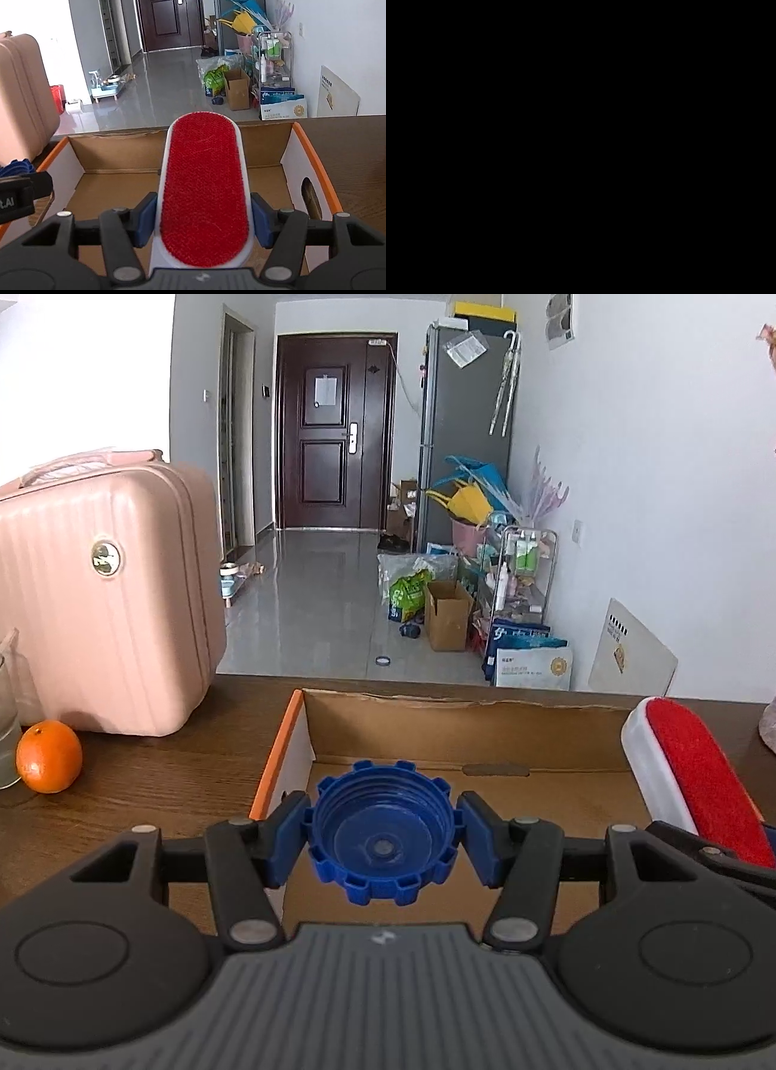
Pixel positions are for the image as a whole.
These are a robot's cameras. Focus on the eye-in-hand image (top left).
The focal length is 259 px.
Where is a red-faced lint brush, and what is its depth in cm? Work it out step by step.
Location: (203, 185)
Edges: (158, 188), (250, 197)
Span in the image = √((250 - 158)² + (197 - 188)²) = 92 px
Actual span ≈ 4.8 cm
Distance = focal length · actual span / span in the image = 259 · 4.8 / 92 = 13.5 cm
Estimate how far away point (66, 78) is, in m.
2.51
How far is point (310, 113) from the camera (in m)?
1.50
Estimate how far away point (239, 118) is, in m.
2.06
